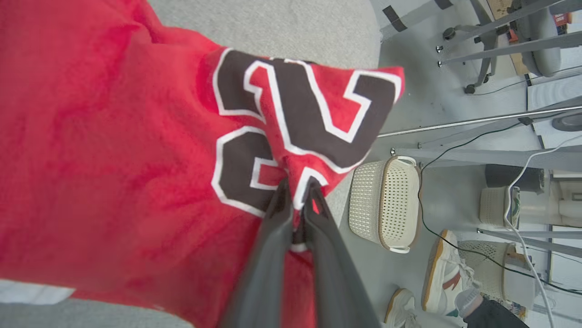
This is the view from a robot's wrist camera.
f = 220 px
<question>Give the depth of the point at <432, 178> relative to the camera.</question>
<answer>Roughly 119.1 cm.</answer>
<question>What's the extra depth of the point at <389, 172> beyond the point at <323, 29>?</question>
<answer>Roughly 64.4 cm.</answer>
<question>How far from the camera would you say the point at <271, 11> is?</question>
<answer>Roughly 19.8 cm.</answer>
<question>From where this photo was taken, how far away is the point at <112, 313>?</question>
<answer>Roughly 14.5 cm.</answer>
